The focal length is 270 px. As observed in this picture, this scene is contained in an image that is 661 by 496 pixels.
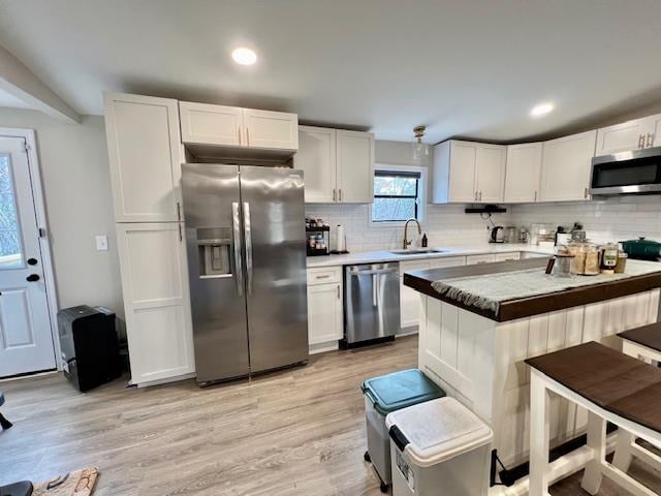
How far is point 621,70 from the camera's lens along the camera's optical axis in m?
1.98

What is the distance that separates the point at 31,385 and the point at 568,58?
15.9ft

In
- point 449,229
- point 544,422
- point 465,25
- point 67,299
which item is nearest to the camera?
point 544,422

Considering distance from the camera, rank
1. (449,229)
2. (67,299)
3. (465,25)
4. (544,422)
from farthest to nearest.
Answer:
(449,229) > (67,299) > (465,25) > (544,422)

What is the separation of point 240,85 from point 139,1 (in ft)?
2.78

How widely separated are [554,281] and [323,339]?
1988 mm

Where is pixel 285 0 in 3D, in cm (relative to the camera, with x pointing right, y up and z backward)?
(-21, 117, -130)

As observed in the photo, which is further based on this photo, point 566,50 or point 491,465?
point 566,50

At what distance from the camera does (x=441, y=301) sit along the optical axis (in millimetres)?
1459

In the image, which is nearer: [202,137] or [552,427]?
[552,427]

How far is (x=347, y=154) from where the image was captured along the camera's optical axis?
306cm

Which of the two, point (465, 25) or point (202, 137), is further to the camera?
point (202, 137)

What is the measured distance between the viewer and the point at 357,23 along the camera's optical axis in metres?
1.47

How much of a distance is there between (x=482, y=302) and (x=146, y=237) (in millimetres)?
2372

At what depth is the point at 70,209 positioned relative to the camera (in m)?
2.56

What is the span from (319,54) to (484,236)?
11.9 ft

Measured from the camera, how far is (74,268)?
2615mm

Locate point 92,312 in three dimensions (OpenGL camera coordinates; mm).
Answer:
(-2068, -561, -2387)

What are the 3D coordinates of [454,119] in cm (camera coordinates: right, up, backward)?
(131, 135, -289)

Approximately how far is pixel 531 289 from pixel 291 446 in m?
1.64

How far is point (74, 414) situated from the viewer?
2014 mm

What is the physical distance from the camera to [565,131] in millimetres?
3408

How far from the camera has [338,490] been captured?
4.71ft
